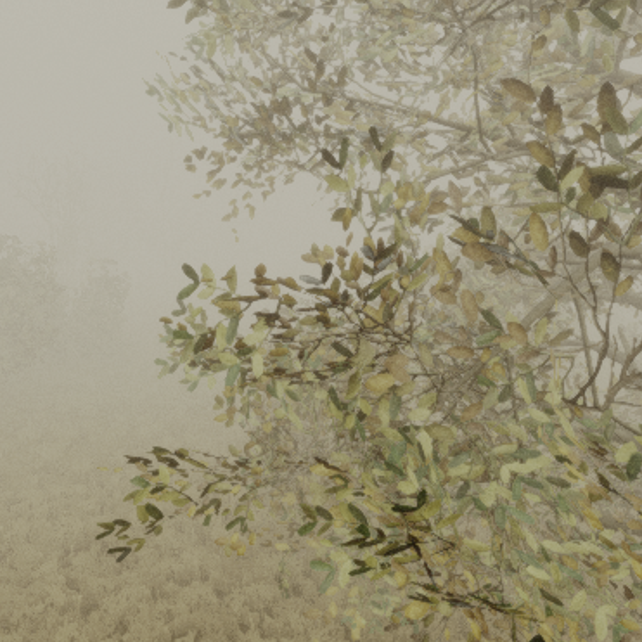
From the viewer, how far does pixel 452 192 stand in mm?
3776

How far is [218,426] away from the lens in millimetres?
18590

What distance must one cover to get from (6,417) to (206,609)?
11.2m

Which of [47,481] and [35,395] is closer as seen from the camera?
[47,481]

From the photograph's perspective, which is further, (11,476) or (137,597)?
(11,476)

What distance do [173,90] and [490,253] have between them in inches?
127

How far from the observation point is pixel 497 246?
3.80 meters

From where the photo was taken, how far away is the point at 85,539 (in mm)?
11806

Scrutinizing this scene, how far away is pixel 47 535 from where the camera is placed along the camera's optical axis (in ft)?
37.9

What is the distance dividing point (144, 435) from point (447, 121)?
14.3 metres

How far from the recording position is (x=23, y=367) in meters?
22.5

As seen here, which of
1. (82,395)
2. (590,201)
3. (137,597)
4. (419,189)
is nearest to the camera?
(419,189)

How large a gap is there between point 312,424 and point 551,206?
6.08m

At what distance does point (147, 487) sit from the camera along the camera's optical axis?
13.7ft

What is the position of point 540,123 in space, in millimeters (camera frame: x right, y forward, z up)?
(1803, 4802, 1682)

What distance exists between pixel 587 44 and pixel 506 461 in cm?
327

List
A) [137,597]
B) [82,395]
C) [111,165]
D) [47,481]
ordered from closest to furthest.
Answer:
[137,597] → [47,481] → [82,395] → [111,165]

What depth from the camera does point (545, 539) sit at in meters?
4.85

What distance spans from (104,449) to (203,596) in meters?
6.88

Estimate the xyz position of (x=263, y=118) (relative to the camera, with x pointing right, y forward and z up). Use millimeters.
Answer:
(-530, 4826, 1847)

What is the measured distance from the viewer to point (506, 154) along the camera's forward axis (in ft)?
17.6

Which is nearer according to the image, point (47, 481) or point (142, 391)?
point (47, 481)

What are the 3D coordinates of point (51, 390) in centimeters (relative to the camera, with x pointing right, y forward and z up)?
(-1067, 2084, -267)
